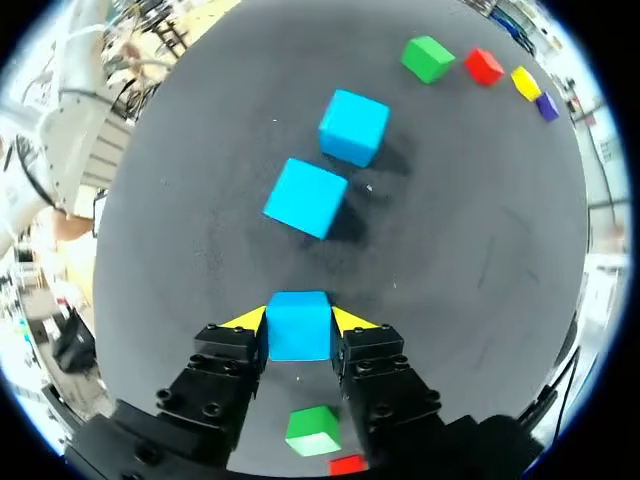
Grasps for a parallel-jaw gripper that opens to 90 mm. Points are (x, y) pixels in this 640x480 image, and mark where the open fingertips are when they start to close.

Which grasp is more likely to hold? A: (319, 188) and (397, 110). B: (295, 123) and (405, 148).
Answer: B

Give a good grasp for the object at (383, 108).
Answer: [[309, 121], [392, 153]]

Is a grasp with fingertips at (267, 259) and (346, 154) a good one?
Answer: No

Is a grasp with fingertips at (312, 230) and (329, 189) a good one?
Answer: No

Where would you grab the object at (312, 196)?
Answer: [[266, 187], [353, 223]]

